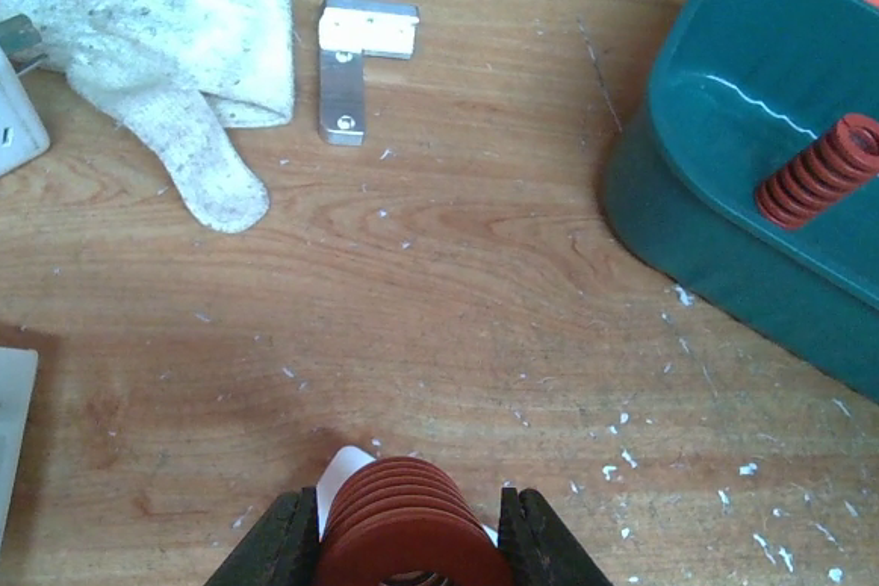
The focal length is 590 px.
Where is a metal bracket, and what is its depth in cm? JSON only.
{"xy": [359, 26], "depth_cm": 27.6}
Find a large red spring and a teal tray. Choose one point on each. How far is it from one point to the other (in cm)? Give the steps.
Large red spring: pixel (843, 158), depth ≈ 25.3 cm
Teal tray: pixel (772, 52), depth ≈ 30.3 cm
Offset in the image plane ≈ 6.8 cm
Depth offset = 30.3 - 25.3 = 5.0 cm
Distance = √(offset in the image plane² + depth offset²) = √(6.8² + 5.0²) = 8.4 cm
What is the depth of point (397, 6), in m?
0.28
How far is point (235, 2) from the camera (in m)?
0.24
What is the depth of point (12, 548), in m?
0.18
